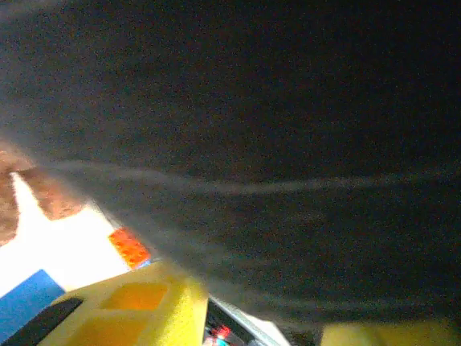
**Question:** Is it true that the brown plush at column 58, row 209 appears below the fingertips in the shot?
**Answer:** No.

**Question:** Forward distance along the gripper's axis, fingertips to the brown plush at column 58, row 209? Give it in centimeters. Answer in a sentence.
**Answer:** The axial distance from the jaws to the brown plush at column 58, row 209 is 27.6 cm.

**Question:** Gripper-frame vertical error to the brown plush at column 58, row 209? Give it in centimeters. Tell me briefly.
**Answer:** It's 18.9 cm down in the gripper's frame.

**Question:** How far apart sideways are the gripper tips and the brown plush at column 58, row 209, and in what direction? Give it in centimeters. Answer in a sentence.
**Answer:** The horizontal offset in the image from the tool tip to the brown plush at column 58, row 209 is 27.4 cm left.

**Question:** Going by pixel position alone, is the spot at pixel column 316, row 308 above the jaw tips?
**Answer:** No.

